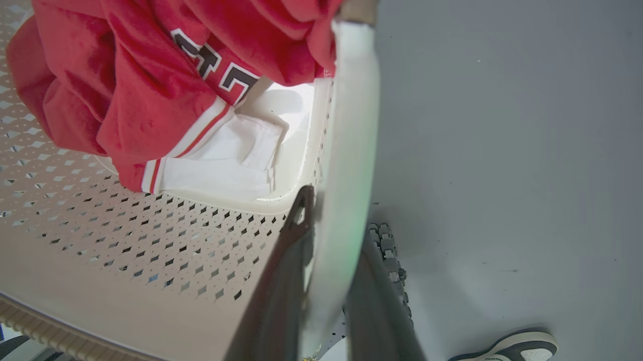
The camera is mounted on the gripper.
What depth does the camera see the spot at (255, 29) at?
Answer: 14.9 centimetres
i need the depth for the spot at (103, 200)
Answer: 24.2 centimetres
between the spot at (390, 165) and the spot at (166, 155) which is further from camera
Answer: The spot at (390, 165)
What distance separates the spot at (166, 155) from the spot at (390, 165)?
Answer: 36.7 centimetres
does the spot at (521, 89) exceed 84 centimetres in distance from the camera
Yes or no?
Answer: No
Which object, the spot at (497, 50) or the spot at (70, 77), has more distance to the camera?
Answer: The spot at (497, 50)
